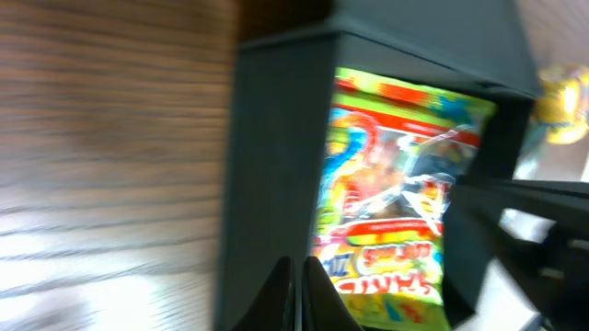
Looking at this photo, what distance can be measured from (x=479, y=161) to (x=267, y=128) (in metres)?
0.20

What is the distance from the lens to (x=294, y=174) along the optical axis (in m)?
0.13

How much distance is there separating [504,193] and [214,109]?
0.537ft

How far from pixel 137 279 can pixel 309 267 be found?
0.12m

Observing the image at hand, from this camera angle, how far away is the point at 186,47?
5.68 inches

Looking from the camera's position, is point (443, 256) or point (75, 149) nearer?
point (75, 149)

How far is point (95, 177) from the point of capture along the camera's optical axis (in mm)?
135

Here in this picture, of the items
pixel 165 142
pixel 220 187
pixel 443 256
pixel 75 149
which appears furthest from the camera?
pixel 443 256

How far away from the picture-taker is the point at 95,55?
0.12 m

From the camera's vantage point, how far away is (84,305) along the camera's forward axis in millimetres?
145

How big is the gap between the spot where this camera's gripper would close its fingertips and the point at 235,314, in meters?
0.10

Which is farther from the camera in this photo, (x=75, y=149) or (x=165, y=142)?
(x=165, y=142)

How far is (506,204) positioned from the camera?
162mm

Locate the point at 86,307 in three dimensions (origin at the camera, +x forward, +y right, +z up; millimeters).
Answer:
(146, -103, -70)

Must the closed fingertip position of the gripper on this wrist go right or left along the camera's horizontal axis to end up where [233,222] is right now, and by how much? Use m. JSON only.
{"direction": "left", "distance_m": 0.036}

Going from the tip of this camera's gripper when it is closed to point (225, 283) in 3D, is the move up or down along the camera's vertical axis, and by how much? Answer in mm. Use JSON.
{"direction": "down", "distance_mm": 39}

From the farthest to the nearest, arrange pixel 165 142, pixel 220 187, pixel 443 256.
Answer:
1. pixel 443 256
2. pixel 220 187
3. pixel 165 142

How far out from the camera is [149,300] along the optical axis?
0.538 ft

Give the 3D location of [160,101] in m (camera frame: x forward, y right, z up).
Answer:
(0.143, -0.065, 0.031)

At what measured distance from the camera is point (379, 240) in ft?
0.72

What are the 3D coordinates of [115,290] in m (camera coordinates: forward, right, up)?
(0.152, -0.093, -0.064)

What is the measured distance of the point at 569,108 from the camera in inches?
14.97

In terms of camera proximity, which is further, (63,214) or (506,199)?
(506,199)

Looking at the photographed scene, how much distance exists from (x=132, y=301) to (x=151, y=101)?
0.11 m

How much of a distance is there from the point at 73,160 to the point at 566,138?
53.4 centimetres

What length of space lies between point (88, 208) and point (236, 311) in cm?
9.7

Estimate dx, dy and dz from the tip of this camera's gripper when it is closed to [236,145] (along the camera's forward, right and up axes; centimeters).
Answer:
(7.3, -3.3, 4.5)
